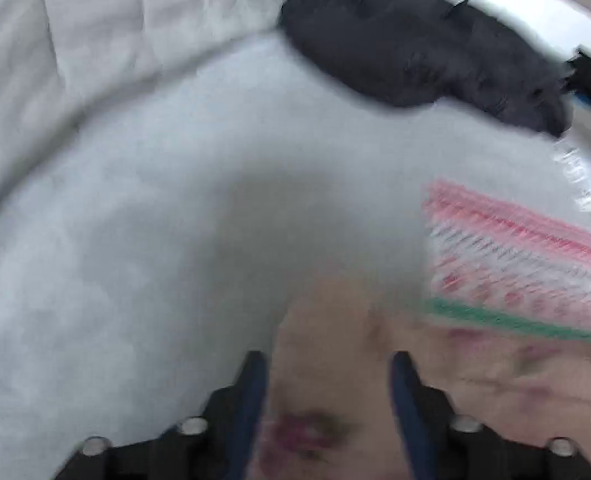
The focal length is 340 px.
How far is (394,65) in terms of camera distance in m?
0.425

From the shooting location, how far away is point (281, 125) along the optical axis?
37.7 centimetres

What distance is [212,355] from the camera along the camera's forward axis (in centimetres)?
18.5

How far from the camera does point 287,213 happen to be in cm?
27.4

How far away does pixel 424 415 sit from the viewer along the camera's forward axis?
7.7cm

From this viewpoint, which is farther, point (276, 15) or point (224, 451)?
point (276, 15)

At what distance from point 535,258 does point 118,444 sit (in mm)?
352

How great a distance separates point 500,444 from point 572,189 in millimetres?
478

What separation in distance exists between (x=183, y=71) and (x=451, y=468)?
18.94 inches

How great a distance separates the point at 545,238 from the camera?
281 millimetres

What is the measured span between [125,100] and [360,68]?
32.2cm

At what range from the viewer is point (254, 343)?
0.631 ft

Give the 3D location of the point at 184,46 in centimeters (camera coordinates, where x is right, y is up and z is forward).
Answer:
(-15.2, 25.9, 38.6)

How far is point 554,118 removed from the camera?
1.512ft

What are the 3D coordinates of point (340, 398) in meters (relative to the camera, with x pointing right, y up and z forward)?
(0.020, -0.074, 0.148)

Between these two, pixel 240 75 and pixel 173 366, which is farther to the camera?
pixel 240 75

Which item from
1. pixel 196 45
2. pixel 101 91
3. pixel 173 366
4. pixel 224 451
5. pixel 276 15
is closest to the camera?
pixel 224 451

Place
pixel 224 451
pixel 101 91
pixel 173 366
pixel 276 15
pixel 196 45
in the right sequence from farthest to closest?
pixel 276 15 → pixel 196 45 → pixel 101 91 → pixel 173 366 → pixel 224 451

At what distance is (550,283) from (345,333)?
21.0cm

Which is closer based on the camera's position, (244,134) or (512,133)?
(244,134)

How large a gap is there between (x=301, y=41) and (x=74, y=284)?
20.61 inches

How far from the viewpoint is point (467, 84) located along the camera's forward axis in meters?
0.417

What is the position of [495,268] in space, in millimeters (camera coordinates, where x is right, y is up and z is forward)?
(164, -20, 247)
